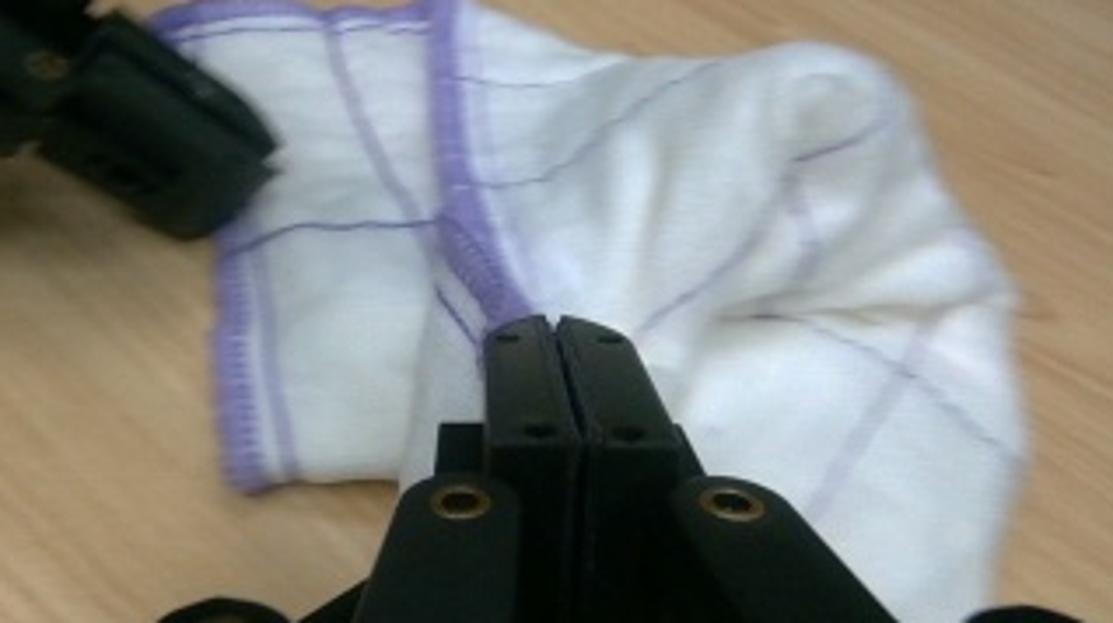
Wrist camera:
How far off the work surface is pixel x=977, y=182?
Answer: around 0.0in
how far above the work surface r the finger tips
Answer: around 1.4in
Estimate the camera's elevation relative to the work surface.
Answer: around 5.1in
